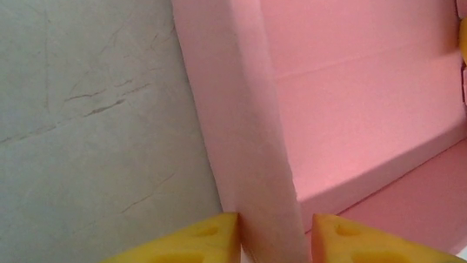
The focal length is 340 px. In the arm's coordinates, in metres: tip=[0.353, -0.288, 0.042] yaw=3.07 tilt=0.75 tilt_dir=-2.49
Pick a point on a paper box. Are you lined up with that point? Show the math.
Paper box: pixel (316, 15)
Spot straight below the gripper: (238, 213)
Error right in the image ≈ 0.028 m
Error up in the image ≈ 0.066 m
Image right, in the arm's axes = (cos(yaw), sin(yaw)) = (cos(3.07), sin(3.07)) = (-0.997, 0.072)
Image up, in the arm's axes = (-sin(yaw), cos(yaw)) = (-0.072, -0.997)
Move = error right · image right + error up · image up = 0.028 · (-0.997, 0.072) + 0.066 · (-0.072, -0.997) = (-0.033, -0.064) m
Target = tip + move = (0.353, -0.288) + (-0.033, -0.064) = (0.320, -0.352) m
Distance to move = √((-0.033)² + (-0.064)²) = 0.072 m
Lined up (within 0.02 m)? 0.072 ≥ 0.02, so no
